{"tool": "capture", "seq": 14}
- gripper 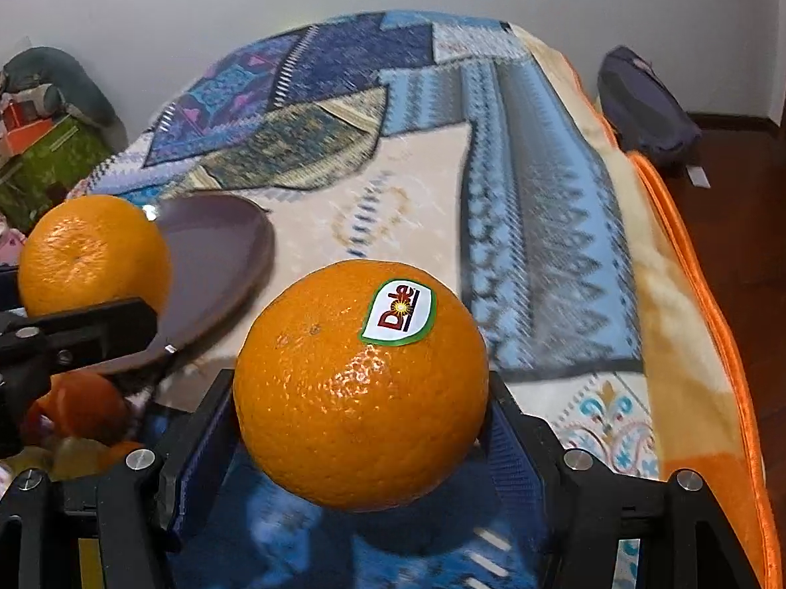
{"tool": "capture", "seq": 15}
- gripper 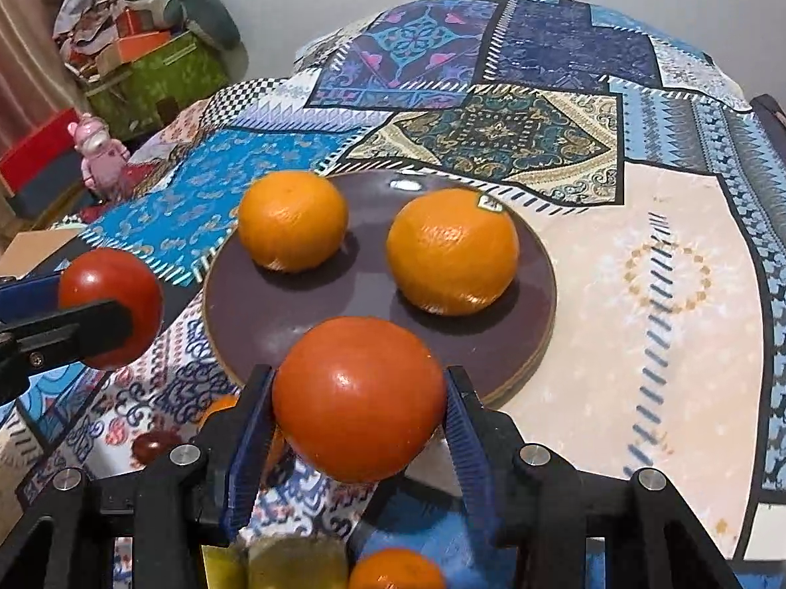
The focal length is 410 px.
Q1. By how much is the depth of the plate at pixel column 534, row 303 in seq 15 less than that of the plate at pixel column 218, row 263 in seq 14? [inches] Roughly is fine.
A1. 3 inches.

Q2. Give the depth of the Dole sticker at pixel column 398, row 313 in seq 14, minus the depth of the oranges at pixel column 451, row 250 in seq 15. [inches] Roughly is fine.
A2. -4 inches.

